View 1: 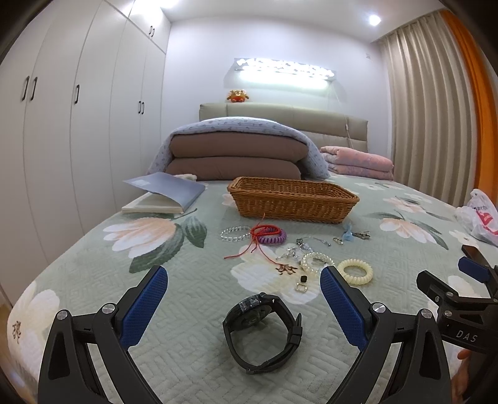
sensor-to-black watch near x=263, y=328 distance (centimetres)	16
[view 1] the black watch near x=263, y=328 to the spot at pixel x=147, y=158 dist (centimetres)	200
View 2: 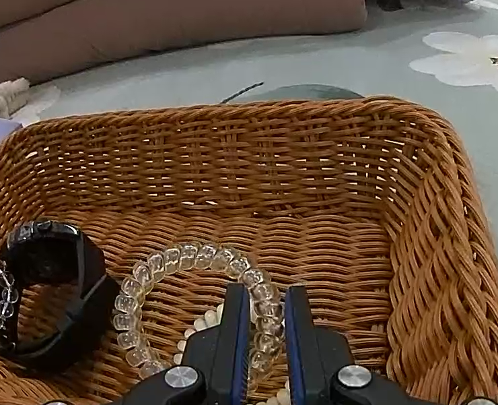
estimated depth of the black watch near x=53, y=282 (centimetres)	19
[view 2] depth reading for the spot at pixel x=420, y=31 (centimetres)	45
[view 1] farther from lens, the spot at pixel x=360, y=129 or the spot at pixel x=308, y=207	spot at pixel x=360, y=129
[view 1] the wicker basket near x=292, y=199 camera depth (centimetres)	36
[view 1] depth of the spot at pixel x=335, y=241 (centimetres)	32
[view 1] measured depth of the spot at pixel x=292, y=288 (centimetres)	21
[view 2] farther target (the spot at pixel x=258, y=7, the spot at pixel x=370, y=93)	spot at pixel x=258, y=7
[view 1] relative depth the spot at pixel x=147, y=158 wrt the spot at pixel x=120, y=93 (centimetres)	67
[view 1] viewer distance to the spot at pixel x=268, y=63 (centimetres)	163
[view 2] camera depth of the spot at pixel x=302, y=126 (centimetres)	21
